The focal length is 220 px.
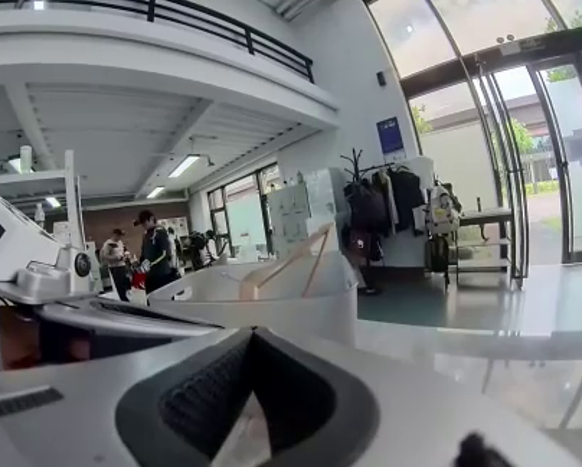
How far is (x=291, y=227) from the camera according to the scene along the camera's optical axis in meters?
3.544

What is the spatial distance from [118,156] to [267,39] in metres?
3.084

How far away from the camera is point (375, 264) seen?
3.131 m

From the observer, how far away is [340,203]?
3.083 meters

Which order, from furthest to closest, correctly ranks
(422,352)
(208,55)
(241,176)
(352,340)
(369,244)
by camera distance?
1. (241,176)
2. (369,244)
3. (208,55)
4. (422,352)
5. (352,340)

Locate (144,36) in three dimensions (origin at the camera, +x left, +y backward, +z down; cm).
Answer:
(109.8, -109.1, -157.7)

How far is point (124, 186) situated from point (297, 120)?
13.632 feet

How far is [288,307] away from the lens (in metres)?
0.282

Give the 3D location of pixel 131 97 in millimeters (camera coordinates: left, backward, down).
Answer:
(1674, -1701, -1484)

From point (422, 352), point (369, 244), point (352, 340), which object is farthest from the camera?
point (369, 244)

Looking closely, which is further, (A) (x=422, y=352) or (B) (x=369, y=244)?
(B) (x=369, y=244)

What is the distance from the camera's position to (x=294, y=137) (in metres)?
3.597

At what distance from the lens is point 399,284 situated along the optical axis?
9.068 ft

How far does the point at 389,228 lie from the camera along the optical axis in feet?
8.668

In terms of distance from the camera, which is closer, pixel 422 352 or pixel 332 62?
pixel 422 352

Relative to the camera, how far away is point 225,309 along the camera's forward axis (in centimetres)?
29.2

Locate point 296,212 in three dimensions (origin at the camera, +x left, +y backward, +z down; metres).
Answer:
(-0.084, -3.437, -0.329)

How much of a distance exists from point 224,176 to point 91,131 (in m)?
2.964

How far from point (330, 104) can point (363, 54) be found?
0.957m

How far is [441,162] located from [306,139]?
2.106m

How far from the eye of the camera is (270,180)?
174.01 inches

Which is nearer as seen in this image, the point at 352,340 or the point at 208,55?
the point at 352,340

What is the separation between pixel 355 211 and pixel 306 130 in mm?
1797
